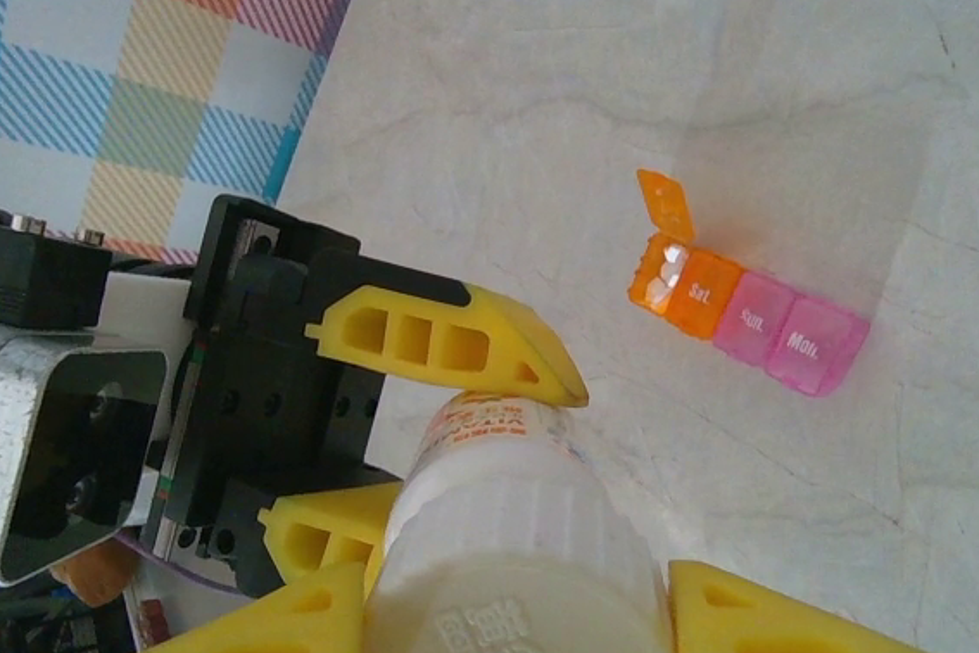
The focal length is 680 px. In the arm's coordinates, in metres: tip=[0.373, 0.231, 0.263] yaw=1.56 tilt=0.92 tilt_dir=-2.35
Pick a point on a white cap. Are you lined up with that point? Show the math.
White cap: at (524, 645)
Going straight down, the gripper lands at: (508, 609)
Error right in the image ≈ 0.009 m
Error up in the image ≈ -0.001 m
Image right, in the arm's axes = (cos(yaw), sin(yaw)) = (cos(1.56), sin(1.56)) = (0.011, 1.000)
Image up, in the arm's axes = (-sin(yaw), cos(yaw)) = (-1.000, 0.011)
Move = error right · image right + error up · image up = 0.009 · (0.011, 1.000) + (-0.001) · (-1.000, 0.011) = (0.001, 0.009) m
Goal = tip + move = (0.373, 0.231) + (0.001, 0.009) = (0.374, 0.240) m
Distance to move = √(0.001² + 0.009²) = 0.009 m
Lined up (within 0.02 m)? 0.009 < 0.02, so yes
